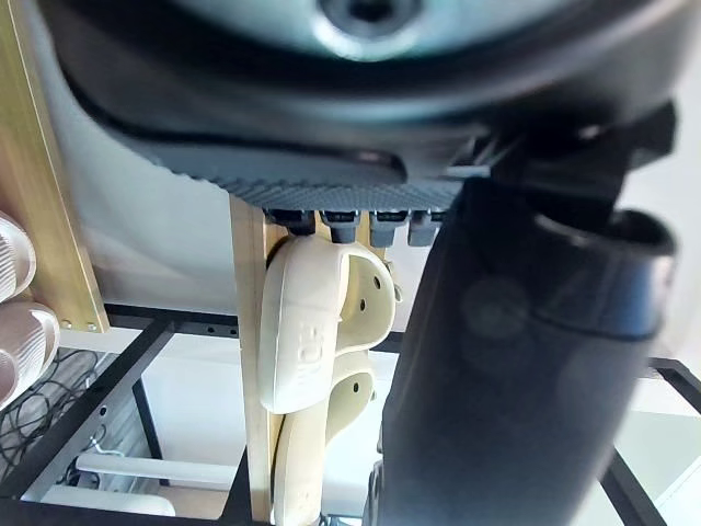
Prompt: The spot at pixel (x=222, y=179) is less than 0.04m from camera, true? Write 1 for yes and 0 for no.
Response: 0

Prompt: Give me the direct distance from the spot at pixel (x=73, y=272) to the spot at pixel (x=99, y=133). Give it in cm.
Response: 17.5cm

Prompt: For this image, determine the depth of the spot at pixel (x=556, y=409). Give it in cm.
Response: 5.0cm

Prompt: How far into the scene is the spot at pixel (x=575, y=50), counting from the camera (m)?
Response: 0.037m

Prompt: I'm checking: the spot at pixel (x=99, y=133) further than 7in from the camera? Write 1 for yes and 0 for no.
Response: 1

